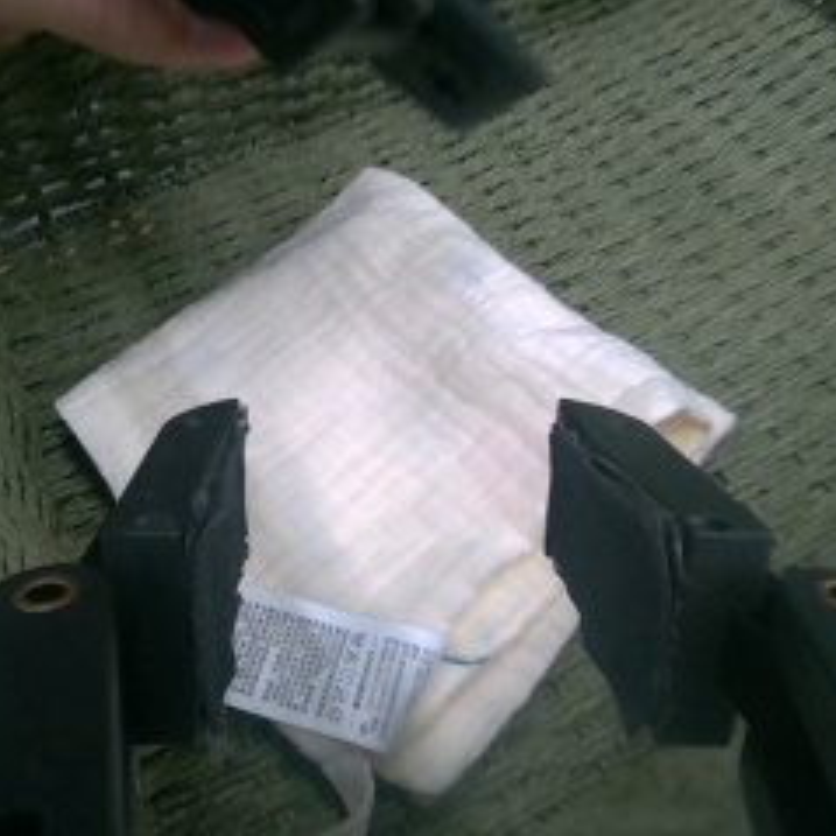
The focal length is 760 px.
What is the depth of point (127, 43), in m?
0.144
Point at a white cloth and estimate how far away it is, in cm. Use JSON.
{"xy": [400, 355], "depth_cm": 22.6}
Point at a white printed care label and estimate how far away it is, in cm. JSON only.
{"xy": [334, 666], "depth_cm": 18.7}
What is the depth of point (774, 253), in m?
0.265
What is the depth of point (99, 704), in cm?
5.6
